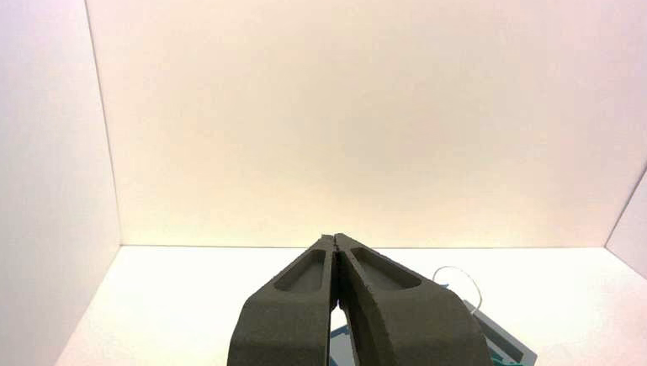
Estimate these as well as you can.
Q1. Looking at this photo, what's the depth of the surface at (568, 331) (cm)?
A1. approximately 64.5 cm

Q2. Looking at this photo, what's the depth of the surface at (536, 112) (cm)?
A2. approximately 71.6 cm

Q3. Looking at this photo, what's the depth of the surface at (179, 104) (cm)?
A3. approximately 61.6 cm

Q4. Looking at this photo, what's the depth of the surface at (533, 288) (cm)?
A4. approximately 73.9 cm

Q5. Looking at this photo, what's the depth of the surface at (448, 103) (cm)?
A5. approximately 68.2 cm

Q6. Looking at this photo, what's the depth of the surface at (611, 167) (cm)?
A6. approximately 79.8 cm

